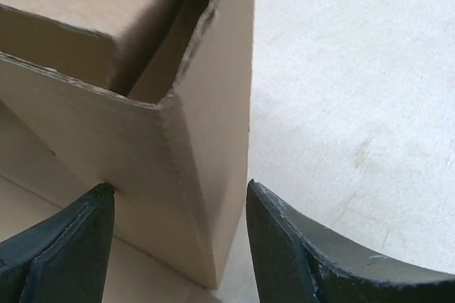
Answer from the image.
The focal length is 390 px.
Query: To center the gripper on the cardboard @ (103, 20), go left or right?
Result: left
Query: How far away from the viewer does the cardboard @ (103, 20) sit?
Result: ~78 mm
